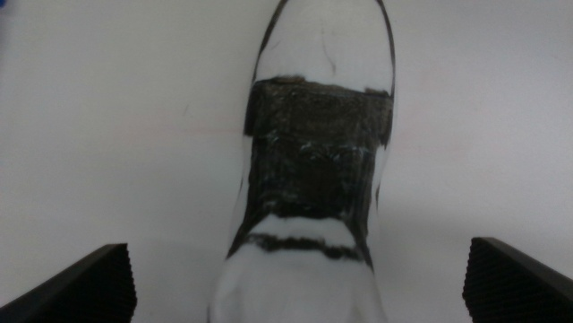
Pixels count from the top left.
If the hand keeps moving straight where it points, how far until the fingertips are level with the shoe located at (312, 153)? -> about 0.006 meters
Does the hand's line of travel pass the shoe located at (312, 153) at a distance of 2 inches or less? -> yep
